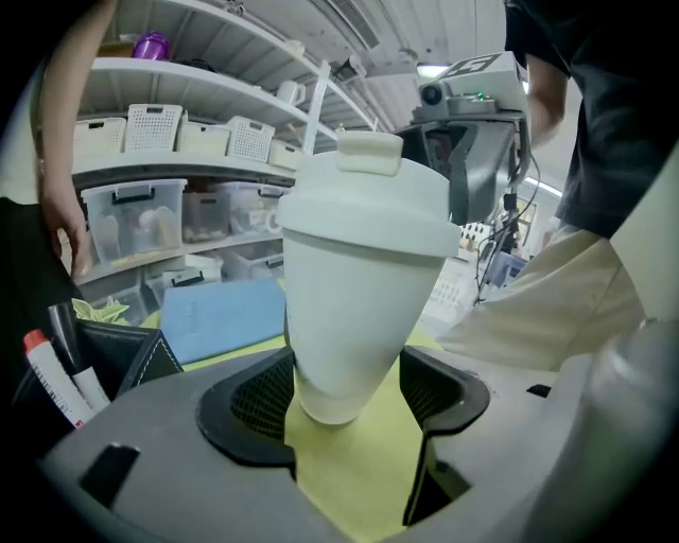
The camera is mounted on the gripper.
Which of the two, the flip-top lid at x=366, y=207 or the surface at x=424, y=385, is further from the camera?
the surface at x=424, y=385
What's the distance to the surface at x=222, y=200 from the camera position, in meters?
0.640 m
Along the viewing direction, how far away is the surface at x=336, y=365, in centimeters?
8.7 cm
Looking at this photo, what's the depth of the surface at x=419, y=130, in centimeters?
10.7 cm
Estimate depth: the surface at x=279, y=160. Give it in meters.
0.836 m
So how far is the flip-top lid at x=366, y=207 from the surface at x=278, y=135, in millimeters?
1781 mm
